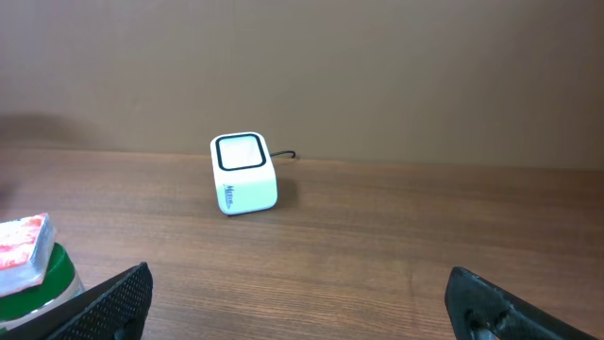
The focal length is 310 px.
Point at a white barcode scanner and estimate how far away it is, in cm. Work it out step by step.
Pixel: (243, 170)
Endpoints: (215, 176), (272, 167)
Size in the image = √((272 − 215)² + (176 − 167)²) = 58 px
Real size ≈ 8.6 cm
Depth = focal length × real size / size in the image = 310 × 8.6 / 58 = 46.0 cm
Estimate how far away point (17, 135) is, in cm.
73.7
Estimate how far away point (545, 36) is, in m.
0.48
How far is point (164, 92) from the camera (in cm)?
62.9
